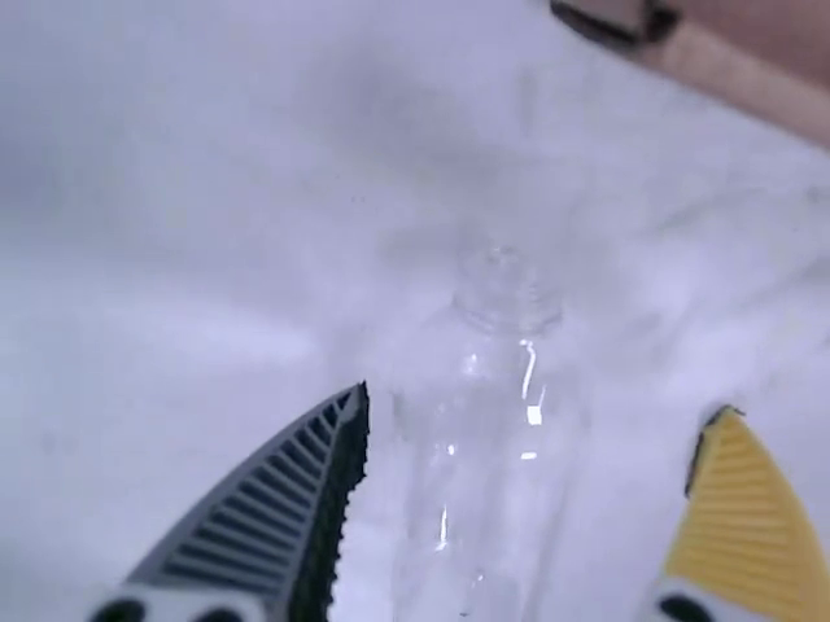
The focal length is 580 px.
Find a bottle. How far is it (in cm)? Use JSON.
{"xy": [490, 417], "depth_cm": 15.1}
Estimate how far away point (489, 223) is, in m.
0.124
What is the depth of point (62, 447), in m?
0.160
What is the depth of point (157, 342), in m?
0.142
